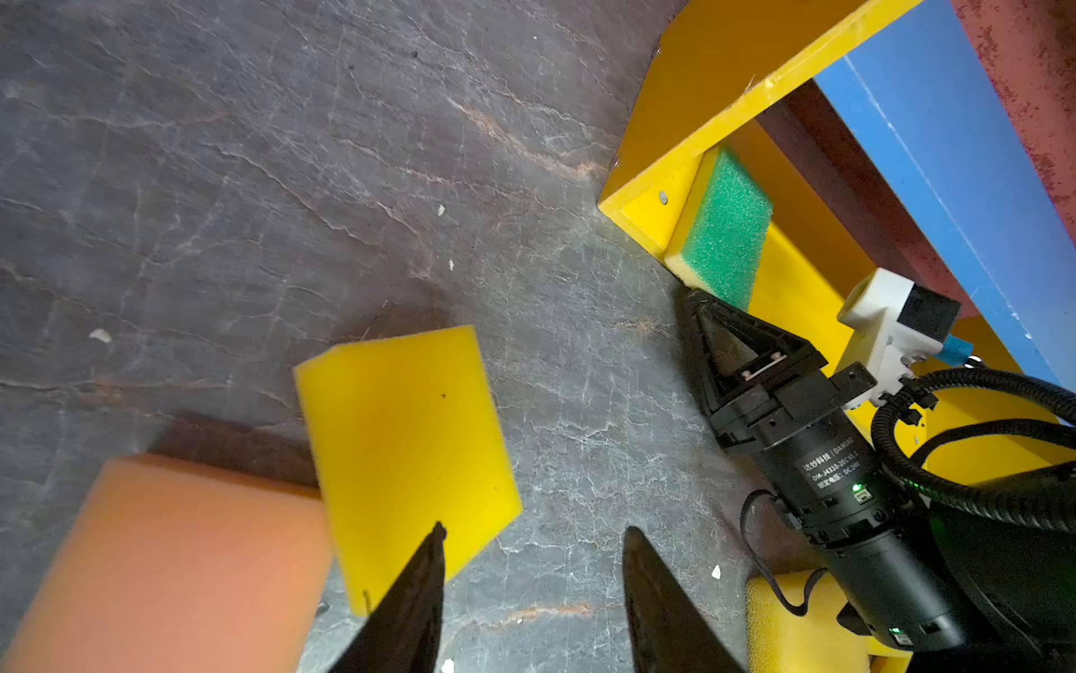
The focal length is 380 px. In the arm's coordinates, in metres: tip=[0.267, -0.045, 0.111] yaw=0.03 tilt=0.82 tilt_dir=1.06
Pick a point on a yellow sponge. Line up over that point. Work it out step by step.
Yellow sponge: pixel (412, 464)
Spot straight below the gripper: (453, 508)
Offset right in the image: about -0.018 m
Offset up in the image: about 0.017 m
Image right, in the arm's axes = (cos(yaw), sin(yaw)) = (cos(0.03), sin(0.03)) = (1.000, 0.030)
Image up, in the arm's axes = (-sin(yaw), cos(yaw)) = (-0.030, 1.000)
Move = offset right * image right + offset up * image up = -0.018 * (1.000, 0.030) + 0.017 * (-0.030, 1.000) = (-0.019, 0.016) m
Target = tip + move = (0.267, -0.045) + (-0.019, 0.016) = (0.248, -0.029) m
Length of the move = sqrt((-0.019)^2 + 0.016^2) = 0.025 m
Lined up to begin with (within 0.02 m)? 0.025 >= 0.02, so no
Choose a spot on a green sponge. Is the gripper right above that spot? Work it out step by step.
Green sponge: pixel (715, 246)
Spot straight below the gripper: (453, 508)
Offset right in the image: about 0.190 m
Offset up in the image: about 0.145 m
Image right, in the arm's axes = (cos(yaw), sin(yaw)) = (cos(0.03), sin(0.03)) = (1.000, 0.030)
Image up, in the arm's axes = (-sin(yaw), cos(yaw)) = (-0.030, 1.000)
Move = offset right * image right + offset up * image up = 0.190 * (1.000, 0.030) + 0.145 * (-0.030, 1.000) = (0.186, 0.151) m
Target = tip + move = (0.267, -0.045) + (0.186, 0.151) = (0.453, 0.106) m
Length of the move = sqrt(0.186^2 + 0.151^2) = 0.240 m
Lined up (within 0.02 m)? 0.240 >= 0.02, so no
